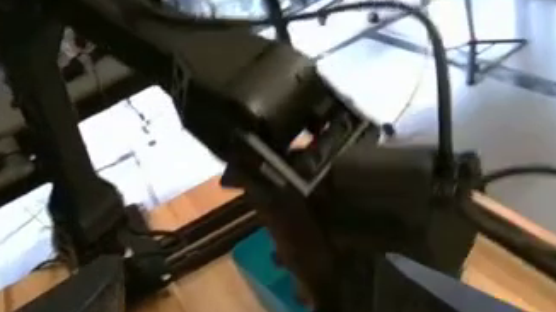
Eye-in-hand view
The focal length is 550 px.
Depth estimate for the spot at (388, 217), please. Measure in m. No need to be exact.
About 0.3 m.

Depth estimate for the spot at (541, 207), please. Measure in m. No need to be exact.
About 1.9 m.

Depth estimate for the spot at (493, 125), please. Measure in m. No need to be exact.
About 2.3 m.

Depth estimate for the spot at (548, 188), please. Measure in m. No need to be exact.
About 1.9 m.

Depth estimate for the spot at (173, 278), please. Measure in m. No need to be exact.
About 0.7 m.

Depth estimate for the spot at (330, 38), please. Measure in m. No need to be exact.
About 3.5 m.

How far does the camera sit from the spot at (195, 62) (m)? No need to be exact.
About 0.3 m.

